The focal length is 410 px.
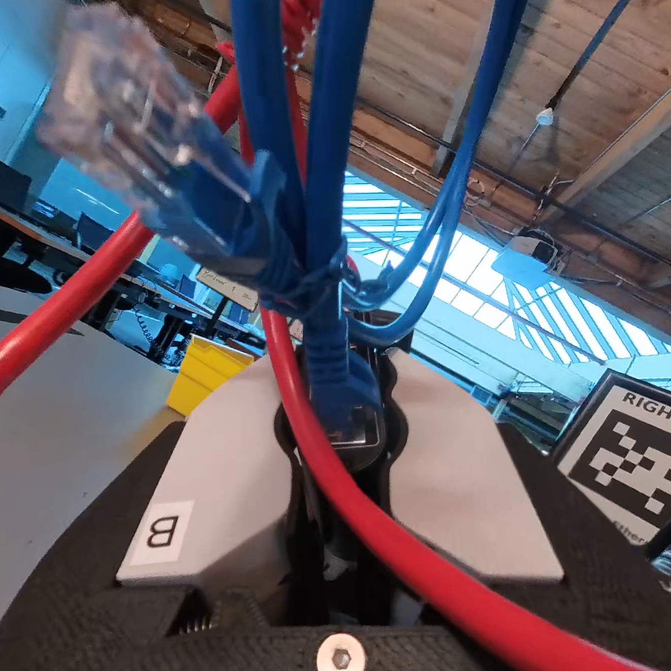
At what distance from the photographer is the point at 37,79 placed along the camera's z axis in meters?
4.942

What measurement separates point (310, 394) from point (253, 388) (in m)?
0.019

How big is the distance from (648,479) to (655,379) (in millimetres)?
5444

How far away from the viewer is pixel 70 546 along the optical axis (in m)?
0.064

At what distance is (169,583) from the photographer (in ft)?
0.192

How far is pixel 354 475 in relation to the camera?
10.2 cm

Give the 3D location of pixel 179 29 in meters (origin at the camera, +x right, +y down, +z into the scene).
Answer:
(-1.683, -3.252, 4.915)

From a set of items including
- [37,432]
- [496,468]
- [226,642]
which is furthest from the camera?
[37,432]

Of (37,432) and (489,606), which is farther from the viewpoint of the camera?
(37,432)

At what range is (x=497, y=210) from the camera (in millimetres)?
4460

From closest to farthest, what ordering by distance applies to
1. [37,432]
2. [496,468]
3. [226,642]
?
[226,642] < [496,468] < [37,432]

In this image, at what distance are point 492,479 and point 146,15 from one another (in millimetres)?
6298

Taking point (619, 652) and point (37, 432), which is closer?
point (619, 652)

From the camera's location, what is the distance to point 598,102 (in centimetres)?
304.1

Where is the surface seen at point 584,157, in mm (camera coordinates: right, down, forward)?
(2082, -1431, 3532)

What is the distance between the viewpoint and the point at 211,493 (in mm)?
74

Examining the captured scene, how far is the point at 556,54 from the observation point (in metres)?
2.944

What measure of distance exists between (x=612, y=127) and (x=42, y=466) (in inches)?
155.79

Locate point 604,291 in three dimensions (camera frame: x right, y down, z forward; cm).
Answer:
(283.5, -41.7, 428.6)

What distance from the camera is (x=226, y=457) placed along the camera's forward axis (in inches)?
3.23

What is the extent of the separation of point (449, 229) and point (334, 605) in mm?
114

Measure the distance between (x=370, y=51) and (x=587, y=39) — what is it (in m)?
1.792
